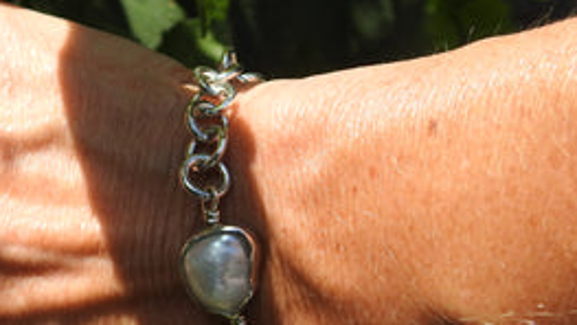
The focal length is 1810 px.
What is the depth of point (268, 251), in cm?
32.2
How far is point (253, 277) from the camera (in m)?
0.31
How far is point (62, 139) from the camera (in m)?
0.33
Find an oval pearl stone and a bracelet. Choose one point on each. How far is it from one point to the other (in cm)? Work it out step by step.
Oval pearl stone: at (220, 269), depth ≈ 31.1 cm
Bracelet: at (229, 247), depth ≈ 31.3 cm
Difference in the image plane ≈ 0.4 cm
Depth difference = 31.3 - 31.1 = 0.2 cm
Total distance = sqrt(difference in the image plane^2 + depth difference^2) = sqrt(0.4^2 + 0.2^2) = 0.4 cm
